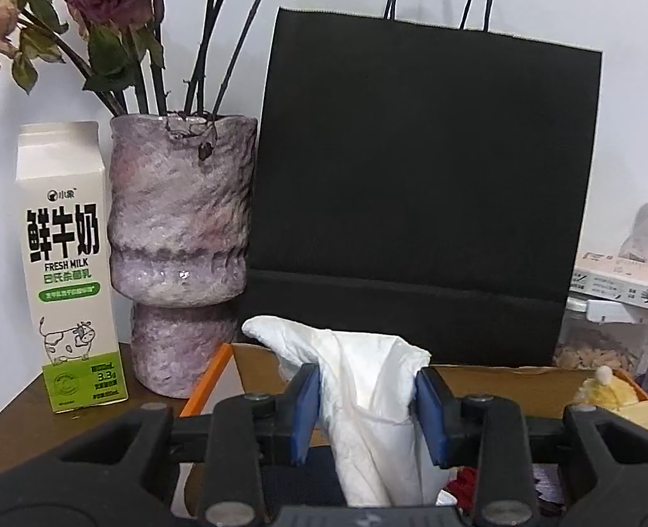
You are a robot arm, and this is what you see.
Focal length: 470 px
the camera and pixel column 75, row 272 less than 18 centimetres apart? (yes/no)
no
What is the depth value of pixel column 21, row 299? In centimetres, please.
51.2 centimetres
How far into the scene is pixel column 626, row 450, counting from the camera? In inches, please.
3.0 inches
